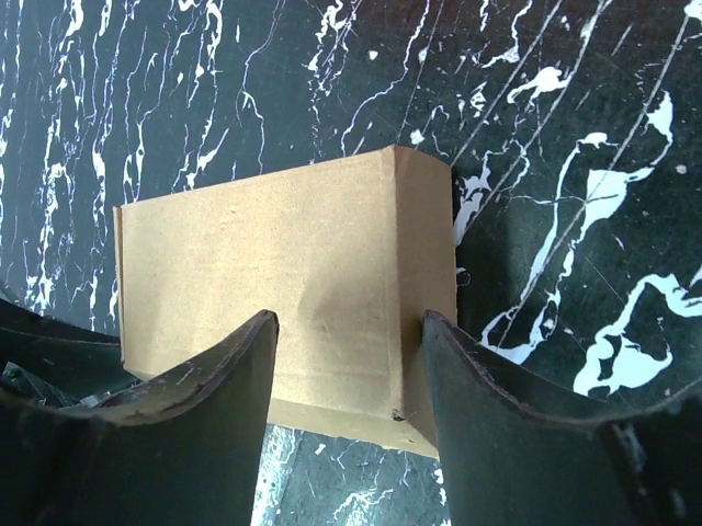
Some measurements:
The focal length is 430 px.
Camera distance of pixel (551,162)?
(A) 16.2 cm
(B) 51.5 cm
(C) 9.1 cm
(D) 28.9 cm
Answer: A
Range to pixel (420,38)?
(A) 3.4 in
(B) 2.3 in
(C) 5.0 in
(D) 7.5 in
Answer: D
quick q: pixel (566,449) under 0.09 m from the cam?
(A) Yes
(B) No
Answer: A
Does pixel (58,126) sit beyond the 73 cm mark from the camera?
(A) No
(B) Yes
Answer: A
